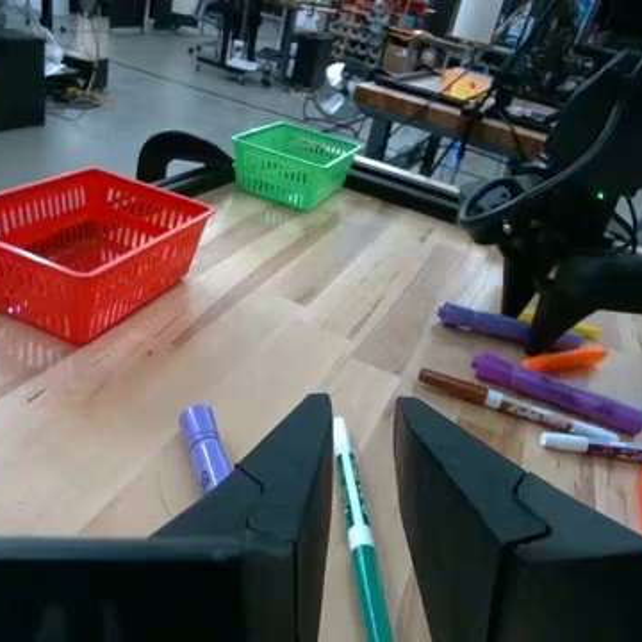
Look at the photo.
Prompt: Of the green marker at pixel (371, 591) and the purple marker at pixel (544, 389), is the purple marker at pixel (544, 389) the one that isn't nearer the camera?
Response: yes

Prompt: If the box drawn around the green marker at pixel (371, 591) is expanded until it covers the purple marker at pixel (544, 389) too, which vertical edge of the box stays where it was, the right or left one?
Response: left

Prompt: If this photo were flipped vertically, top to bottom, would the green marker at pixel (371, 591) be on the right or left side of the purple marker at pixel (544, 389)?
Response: left

